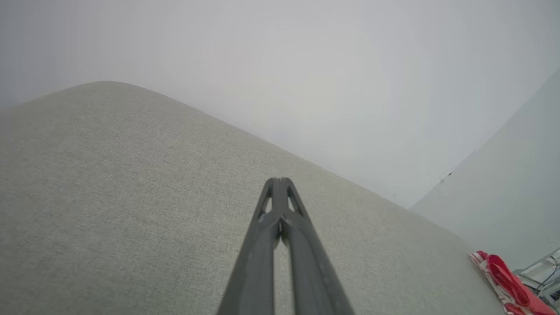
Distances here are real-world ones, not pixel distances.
* **the point at (x=138, y=13) / the point at (x=78, y=58) distance:** 0.187 meters
* **camera depth of the point at (x=413, y=229):** 0.412 meters
* **camera-to-point at (x=249, y=174) distance:** 0.323 meters
* **the point at (x=133, y=245) observed depth:** 0.179 meters
